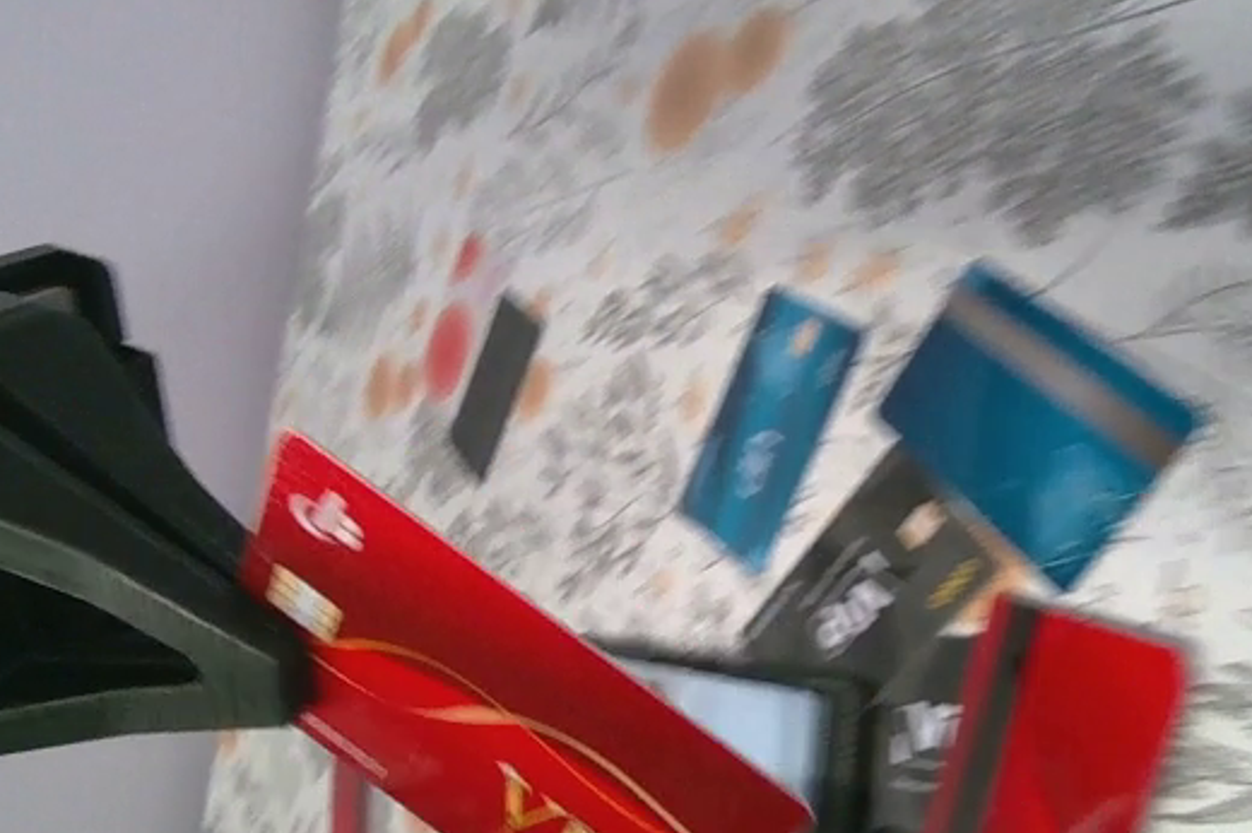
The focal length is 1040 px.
With one ping from a sonar on the camera, would it pick up the echo off the red VIP card at (499, 725) after the one off the propped-up red card at (1072, 687)?
[A] no
[B] yes

A

Does nudging the red VIP card at (499, 725) on its left side, as the camera sees it, move it closer or farther, relative to the large blue VIP card at (1022, 412)?
[A] closer
[B] farther

A

In a re-render with exponential distance fog, which would show weaker contrast, the propped-up red card at (1072, 687) or the red VIP card at (499, 725)?
[A] the propped-up red card
[B] the red VIP card

A

Starting at the large blue VIP card at (1022, 412) in the picture, which horizontal direction leads away from the red VIP card at (499, 725), left or right?
[A] right
[B] left

A

Trimming the picture strip by strip from its bottom, does the red VIP card at (499, 725) survive longer than the large blue VIP card at (1022, 412)?
[A] yes
[B] no

B

